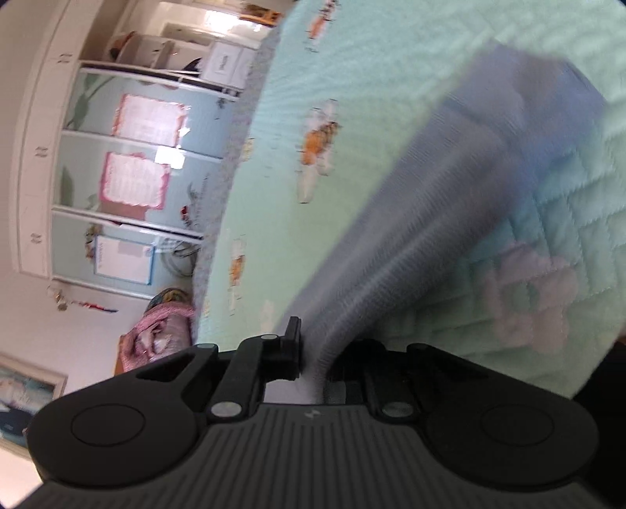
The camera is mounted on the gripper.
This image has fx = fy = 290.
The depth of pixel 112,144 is 182.2 centimetres.
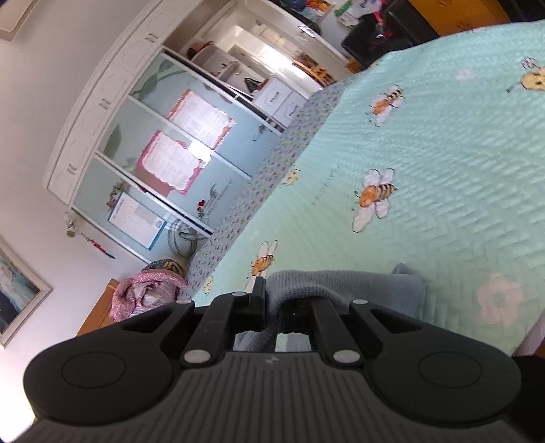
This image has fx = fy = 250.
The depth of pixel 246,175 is 250.2 centimetres.
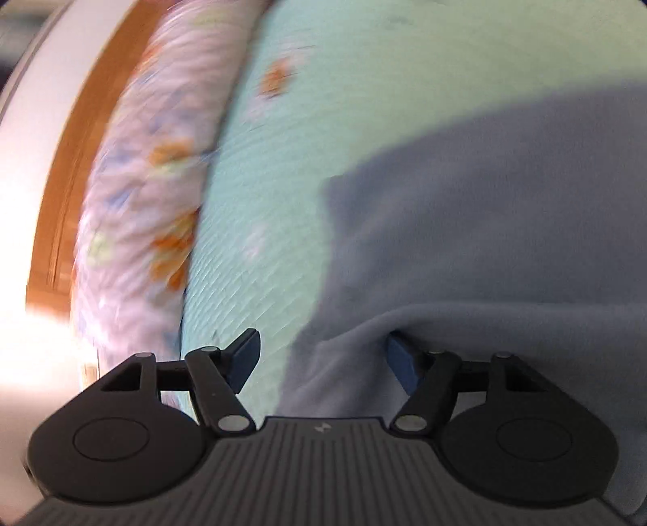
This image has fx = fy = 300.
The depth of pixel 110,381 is 6.4 centimetres.
